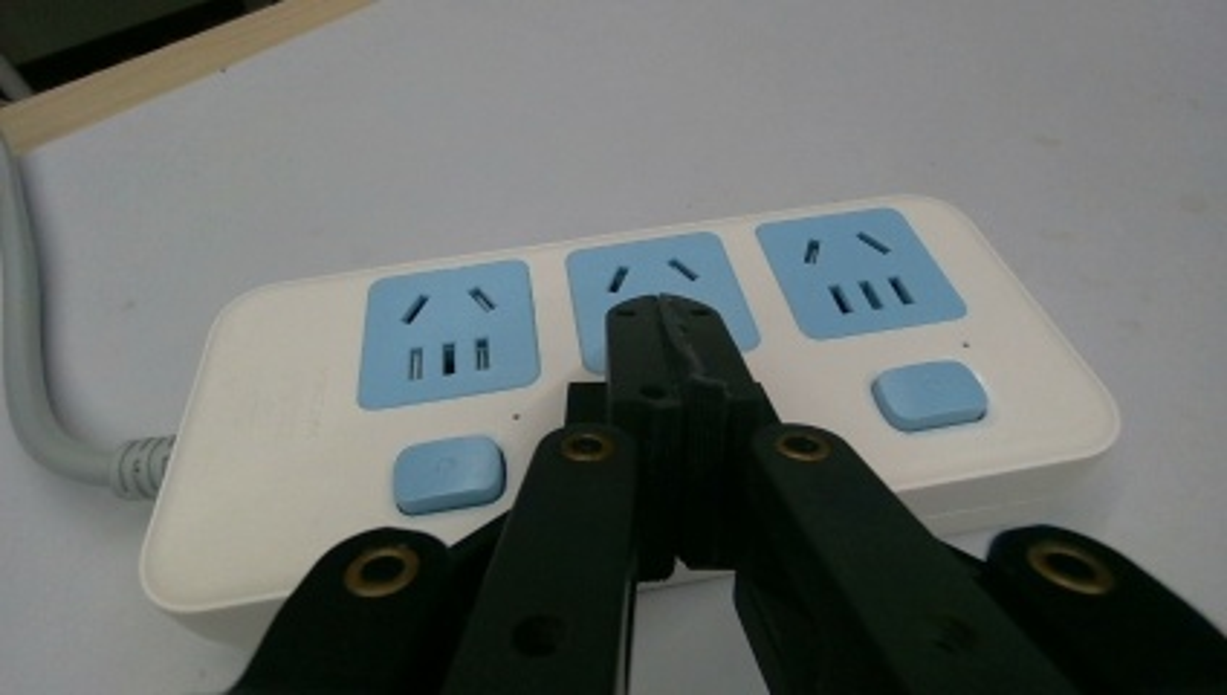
Looking at this photo directly, which side of the picture is the power strip on, left or right?
A. left
B. right
A
In image pixel coordinates, with x growing rightward, does the blue switch button near [930, 398] have a smaller x value than the power strip?
A. yes
B. no
B
